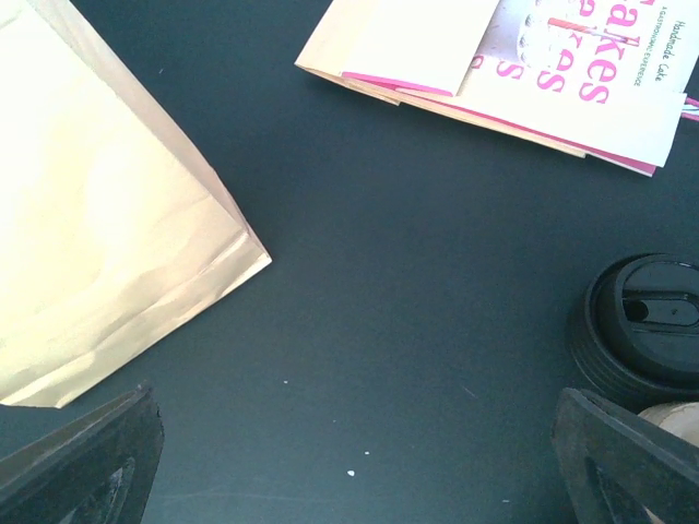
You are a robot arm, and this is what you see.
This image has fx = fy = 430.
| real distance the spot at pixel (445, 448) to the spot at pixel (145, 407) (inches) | 9.9 |
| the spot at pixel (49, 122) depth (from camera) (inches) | 6.6 |
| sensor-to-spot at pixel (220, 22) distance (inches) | 18.2 |
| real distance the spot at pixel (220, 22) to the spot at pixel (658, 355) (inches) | 19.6 |
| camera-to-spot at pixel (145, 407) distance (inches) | 3.5 |
